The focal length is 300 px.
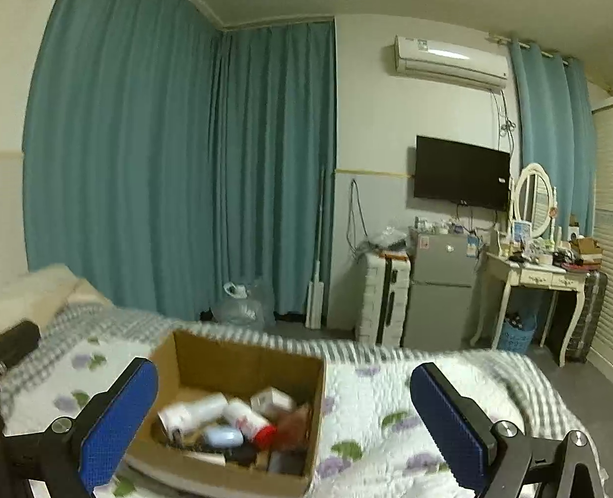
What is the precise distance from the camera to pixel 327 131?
6.777 feet

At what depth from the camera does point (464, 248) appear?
163.0 cm

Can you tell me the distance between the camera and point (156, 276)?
1.604 m

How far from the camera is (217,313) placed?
1.631 meters

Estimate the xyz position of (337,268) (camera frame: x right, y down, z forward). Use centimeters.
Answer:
(22.0, 13.8, 217.9)

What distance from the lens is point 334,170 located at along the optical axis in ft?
6.855

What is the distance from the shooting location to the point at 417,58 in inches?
67.08

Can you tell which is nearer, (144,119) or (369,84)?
(144,119)

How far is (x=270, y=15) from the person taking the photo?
75.32 inches

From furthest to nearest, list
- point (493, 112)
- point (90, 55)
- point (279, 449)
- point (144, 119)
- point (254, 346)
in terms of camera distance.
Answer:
point (493, 112), point (144, 119), point (90, 55), point (254, 346), point (279, 449)

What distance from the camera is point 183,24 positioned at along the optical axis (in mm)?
1499

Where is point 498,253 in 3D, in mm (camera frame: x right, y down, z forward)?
(1265, 2, 1714)

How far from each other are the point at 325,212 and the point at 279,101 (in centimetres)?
92.0

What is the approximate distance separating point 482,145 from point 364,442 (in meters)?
2.171

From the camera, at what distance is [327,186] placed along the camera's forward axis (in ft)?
6.980

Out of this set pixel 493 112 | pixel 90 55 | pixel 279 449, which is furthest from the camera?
pixel 493 112

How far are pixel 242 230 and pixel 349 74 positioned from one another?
4.753ft

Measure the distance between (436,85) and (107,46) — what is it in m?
2.074

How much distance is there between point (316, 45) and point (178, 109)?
3.855 feet

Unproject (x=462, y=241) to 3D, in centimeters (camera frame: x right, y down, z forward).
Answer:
(91.9, -5.9, 162.9)

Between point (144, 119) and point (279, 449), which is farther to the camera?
point (144, 119)

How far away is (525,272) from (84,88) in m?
2.445

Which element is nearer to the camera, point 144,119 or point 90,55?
point 90,55
